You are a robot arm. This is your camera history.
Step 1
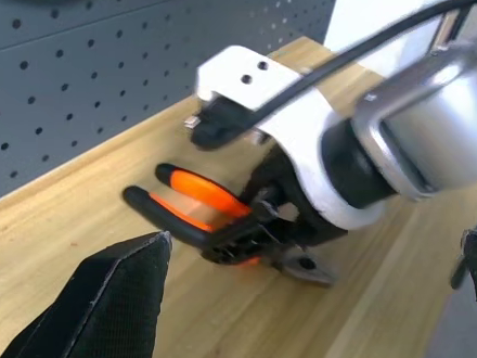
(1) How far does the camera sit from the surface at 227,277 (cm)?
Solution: about 29.7 cm
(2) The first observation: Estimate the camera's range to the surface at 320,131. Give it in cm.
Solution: about 20.9 cm
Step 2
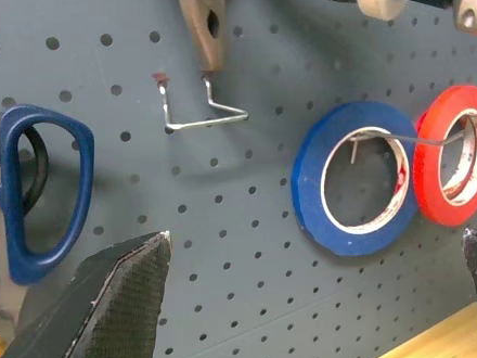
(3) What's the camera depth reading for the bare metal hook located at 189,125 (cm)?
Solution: about 23.8 cm
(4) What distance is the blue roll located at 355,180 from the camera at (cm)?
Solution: about 31.5 cm
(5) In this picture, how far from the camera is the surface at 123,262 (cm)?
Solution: about 8.2 cm
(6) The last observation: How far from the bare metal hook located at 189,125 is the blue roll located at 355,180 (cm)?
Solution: about 14.1 cm
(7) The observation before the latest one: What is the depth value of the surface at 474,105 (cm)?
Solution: about 16.3 cm
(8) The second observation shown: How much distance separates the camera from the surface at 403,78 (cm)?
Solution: about 31.1 cm
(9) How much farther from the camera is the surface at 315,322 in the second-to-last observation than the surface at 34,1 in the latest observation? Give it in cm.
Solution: 8.3 cm
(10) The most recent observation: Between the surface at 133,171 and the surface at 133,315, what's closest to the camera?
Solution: the surface at 133,315
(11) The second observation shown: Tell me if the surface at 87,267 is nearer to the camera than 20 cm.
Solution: yep
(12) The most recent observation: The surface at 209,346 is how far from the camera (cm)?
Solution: about 29.8 cm
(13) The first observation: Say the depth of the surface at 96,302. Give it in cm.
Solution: about 6.9 cm
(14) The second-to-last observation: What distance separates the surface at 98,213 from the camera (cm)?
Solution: about 32.8 cm
